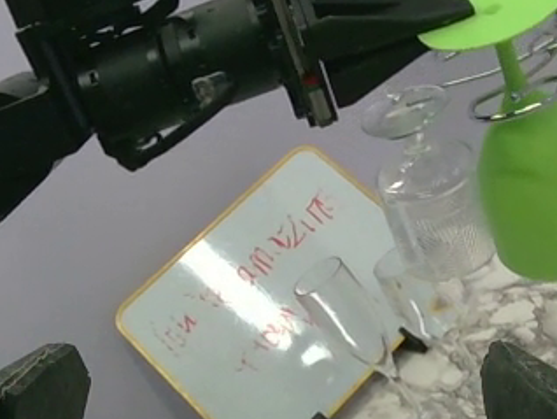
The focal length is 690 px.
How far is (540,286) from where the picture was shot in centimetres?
77.1

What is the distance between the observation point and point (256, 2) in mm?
344

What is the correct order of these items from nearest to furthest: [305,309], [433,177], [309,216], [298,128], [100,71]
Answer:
[100,71], [433,177], [305,309], [309,216], [298,128]

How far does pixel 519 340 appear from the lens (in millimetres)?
717

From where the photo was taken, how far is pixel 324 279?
33.08 inches

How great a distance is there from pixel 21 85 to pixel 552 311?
578mm

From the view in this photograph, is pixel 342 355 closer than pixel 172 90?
No

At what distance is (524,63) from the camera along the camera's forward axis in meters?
0.38

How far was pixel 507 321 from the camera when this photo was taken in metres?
0.76

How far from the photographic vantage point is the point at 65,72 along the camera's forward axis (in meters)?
0.37

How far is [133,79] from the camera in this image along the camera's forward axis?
37.4 centimetres

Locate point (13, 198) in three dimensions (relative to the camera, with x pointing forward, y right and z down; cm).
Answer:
(39.2, -14.8, -0.5)

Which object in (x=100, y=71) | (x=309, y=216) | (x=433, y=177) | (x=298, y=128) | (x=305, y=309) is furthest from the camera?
(x=298, y=128)

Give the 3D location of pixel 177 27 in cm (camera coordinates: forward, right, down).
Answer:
(37.4, -5.3, -9.5)

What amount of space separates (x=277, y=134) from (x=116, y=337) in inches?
14.36

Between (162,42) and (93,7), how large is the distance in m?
0.04

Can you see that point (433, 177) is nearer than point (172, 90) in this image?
No

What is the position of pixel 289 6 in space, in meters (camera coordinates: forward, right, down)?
(0.354, 0.006, -0.101)

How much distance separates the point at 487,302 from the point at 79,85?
58.9 cm

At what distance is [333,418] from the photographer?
0.81 metres

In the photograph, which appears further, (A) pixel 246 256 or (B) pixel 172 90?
(A) pixel 246 256

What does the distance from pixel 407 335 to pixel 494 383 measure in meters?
0.71

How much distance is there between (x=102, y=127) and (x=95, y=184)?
513 mm
